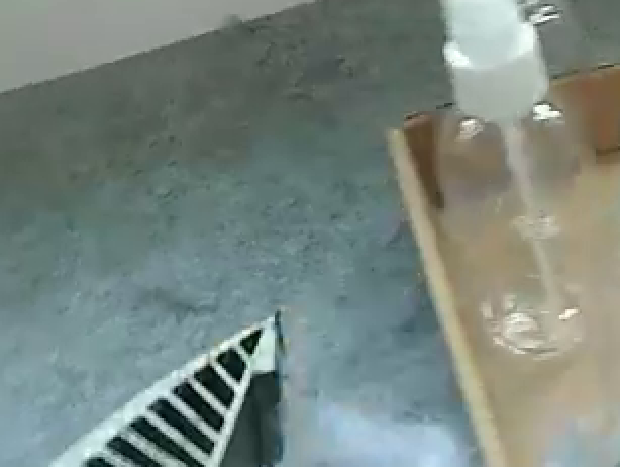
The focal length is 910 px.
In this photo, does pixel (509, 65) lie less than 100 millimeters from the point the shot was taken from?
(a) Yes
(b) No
(b) No
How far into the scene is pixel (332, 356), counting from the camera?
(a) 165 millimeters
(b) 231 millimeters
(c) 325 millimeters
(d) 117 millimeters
(c) 325 millimeters
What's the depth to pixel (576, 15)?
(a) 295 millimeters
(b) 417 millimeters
(b) 417 millimeters
